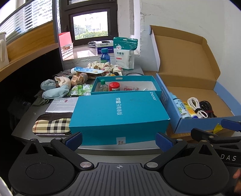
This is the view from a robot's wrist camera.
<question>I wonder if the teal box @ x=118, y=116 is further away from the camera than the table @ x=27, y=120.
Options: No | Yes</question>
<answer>No</answer>
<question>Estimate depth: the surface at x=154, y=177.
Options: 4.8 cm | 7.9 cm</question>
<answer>4.8 cm</answer>
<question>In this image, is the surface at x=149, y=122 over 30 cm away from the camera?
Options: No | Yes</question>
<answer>No</answer>
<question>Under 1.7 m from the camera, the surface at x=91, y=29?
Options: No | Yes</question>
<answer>Yes</answer>
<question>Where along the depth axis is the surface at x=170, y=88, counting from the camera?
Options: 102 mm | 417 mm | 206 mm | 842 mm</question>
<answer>417 mm</answer>
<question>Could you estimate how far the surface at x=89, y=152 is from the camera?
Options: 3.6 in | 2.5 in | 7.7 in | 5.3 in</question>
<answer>7.7 in</answer>
